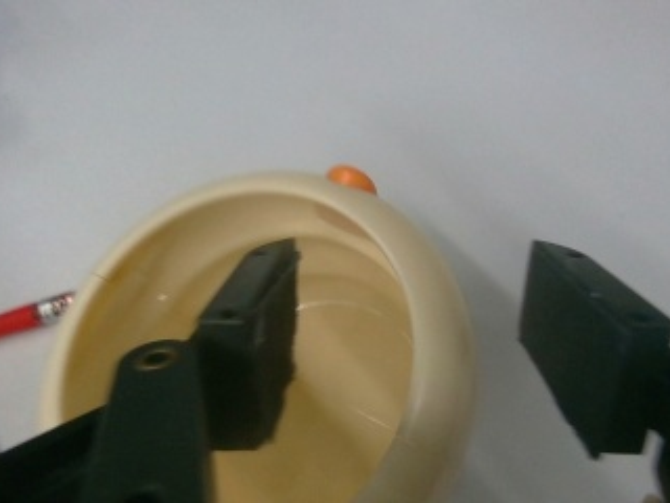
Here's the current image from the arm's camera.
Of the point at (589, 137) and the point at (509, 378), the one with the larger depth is the point at (589, 137).
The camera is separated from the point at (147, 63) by 29.5 cm.
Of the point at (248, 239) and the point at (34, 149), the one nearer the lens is the point at (248, 239).
